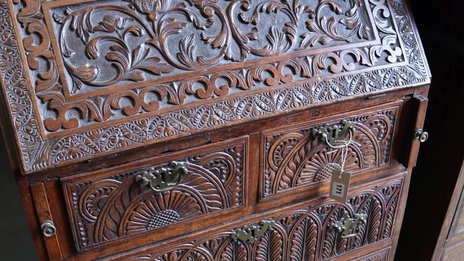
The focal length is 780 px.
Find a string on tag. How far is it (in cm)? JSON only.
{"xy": [342, 149], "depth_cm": 170.8}
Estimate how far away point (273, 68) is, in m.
1.61
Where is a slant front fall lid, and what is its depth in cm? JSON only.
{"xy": [191, 32], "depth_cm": 159.6}
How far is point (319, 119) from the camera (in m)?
1.65
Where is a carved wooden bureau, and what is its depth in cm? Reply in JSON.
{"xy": [200, 134], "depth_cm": 155.1}
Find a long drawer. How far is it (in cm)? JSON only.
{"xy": [224, 259], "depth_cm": 175.1}
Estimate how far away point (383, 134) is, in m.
1.73
